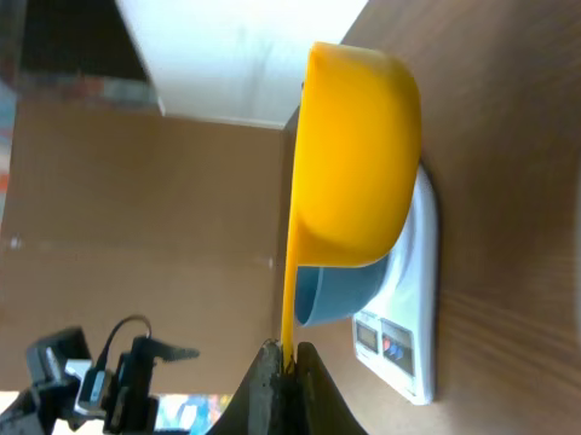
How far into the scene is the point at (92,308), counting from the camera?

1.076 m

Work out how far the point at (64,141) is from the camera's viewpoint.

1.091 m

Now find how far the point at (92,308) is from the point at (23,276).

0.197 m

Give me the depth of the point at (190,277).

1.139 m

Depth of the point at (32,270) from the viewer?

1.053 m

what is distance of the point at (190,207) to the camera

1.150 m

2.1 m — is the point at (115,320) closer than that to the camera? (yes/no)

yes

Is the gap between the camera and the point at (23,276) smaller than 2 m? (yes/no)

yes

